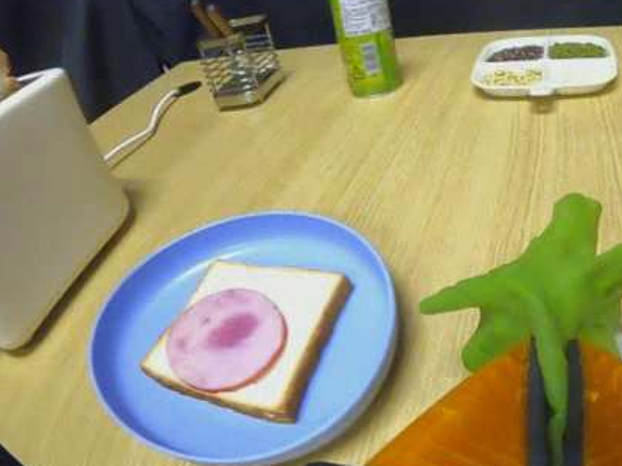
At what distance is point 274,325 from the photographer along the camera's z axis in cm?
27.6

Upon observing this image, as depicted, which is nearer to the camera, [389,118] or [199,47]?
[389,118]

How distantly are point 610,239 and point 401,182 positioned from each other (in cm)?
17.8

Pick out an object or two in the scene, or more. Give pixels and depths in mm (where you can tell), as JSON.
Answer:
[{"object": "blue plate", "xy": [358, 334], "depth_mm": 278}, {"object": "white toaster", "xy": [8, 210]}]

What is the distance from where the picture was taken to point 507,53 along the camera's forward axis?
550 mm

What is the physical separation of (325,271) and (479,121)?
0.255m

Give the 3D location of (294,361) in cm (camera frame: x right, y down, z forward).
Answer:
(-1.4, 7.4, 25.7)

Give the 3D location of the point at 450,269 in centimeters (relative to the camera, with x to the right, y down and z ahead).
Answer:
(8.4, 2.6, 30.8)

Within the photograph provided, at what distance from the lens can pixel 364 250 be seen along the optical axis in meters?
0.303

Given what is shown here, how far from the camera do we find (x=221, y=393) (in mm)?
248

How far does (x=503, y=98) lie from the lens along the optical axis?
0.483m

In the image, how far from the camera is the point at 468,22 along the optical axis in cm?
74.6

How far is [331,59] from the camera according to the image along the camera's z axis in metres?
0.735

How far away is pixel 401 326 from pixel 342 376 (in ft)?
0.170

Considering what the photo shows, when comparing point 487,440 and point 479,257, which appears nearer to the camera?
point 487,440

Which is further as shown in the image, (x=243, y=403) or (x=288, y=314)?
(x=288, y=314)

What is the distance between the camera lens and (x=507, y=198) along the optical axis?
34.8 centimetres

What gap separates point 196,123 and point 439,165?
36.4 centimetres
